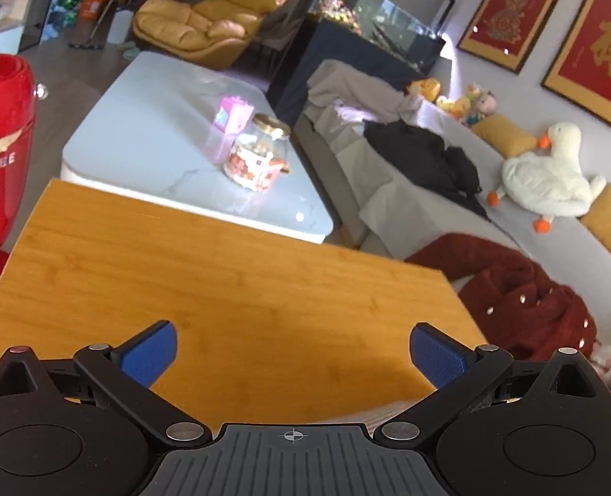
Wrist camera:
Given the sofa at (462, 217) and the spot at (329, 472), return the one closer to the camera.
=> the spot at (329, 472)
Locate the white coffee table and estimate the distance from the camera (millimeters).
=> (174, 144), 770mm
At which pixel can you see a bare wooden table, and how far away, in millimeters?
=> (218, 276), 344mm
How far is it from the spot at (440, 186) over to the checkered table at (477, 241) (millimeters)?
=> There isn't a checkered table in this view.
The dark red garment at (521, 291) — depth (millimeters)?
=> 848mm
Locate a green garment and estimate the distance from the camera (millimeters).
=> I don't see a green garment.
